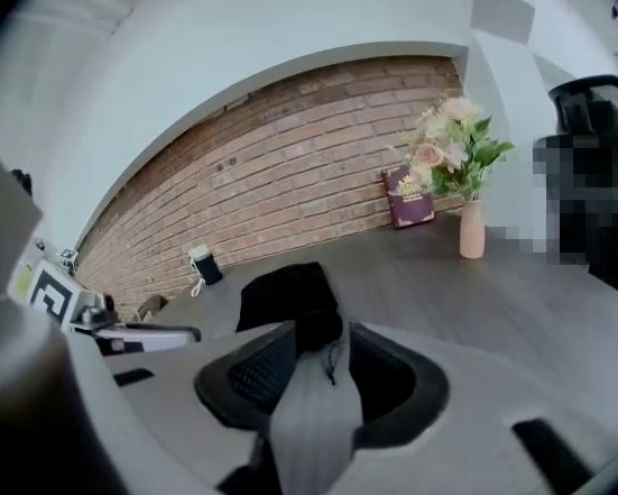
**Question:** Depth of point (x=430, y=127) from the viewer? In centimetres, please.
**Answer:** About 19.5cm from the camera.

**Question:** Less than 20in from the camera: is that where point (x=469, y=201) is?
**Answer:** yes

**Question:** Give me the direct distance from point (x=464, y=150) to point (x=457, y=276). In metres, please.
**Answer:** Close to 0.231m.

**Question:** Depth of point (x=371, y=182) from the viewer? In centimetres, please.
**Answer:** It's 60.5cm away.

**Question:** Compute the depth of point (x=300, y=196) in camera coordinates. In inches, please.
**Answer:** Point (x=300, y=196) sits about 26.2in away.

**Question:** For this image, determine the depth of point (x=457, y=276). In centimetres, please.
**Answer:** About 26.1cm from the camera.

